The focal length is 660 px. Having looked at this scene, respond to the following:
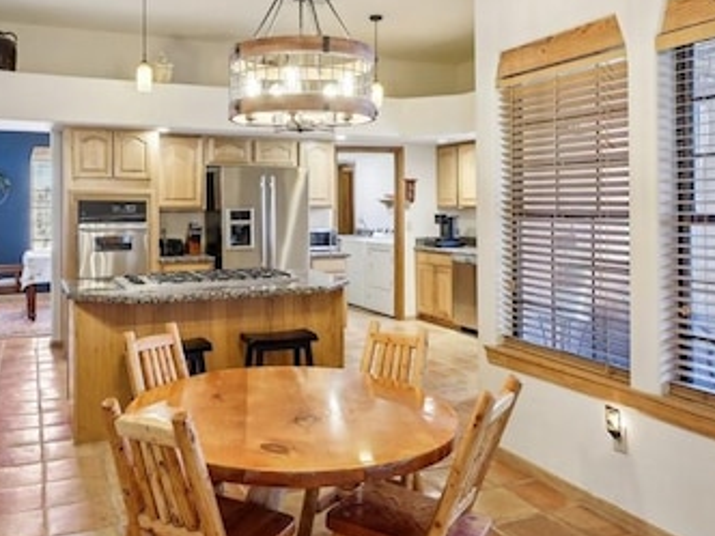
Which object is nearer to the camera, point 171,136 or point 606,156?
point 606,156

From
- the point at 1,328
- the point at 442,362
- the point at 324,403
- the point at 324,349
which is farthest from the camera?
the point at 1,328

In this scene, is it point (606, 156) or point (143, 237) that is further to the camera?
point (143, 237)

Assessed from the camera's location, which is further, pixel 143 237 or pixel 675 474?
pixel 143 237

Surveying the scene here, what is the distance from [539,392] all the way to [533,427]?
20cm

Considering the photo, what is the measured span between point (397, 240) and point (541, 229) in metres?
4.34

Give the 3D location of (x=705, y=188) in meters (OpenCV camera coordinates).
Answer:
(1.33, -0.32, 2.68)

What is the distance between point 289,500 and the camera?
3.25 meters

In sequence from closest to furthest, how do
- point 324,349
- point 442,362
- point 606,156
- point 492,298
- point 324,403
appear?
point 324,403 < point 606,156 < point 492,298 < point 324,349 < point 442,362

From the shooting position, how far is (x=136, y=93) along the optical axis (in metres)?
5.41

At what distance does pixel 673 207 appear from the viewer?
9.13 ft

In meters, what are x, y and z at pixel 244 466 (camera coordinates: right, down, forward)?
(-0.32, 0.54, 1.85)

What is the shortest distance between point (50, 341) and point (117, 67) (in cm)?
274

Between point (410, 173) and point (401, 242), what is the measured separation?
82 centimetres

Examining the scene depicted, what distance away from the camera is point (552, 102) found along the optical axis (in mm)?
3240

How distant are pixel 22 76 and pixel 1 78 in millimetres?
161

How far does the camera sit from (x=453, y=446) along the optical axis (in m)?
2.13

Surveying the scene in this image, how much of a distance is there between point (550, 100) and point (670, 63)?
2.02 feet

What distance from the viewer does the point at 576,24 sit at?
3039 millimetres

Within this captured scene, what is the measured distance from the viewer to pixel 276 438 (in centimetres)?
206

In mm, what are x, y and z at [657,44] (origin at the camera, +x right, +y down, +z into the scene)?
(1183, -898, 2691)

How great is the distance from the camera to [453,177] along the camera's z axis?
24.9ft

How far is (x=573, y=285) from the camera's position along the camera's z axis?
3256 millimetres
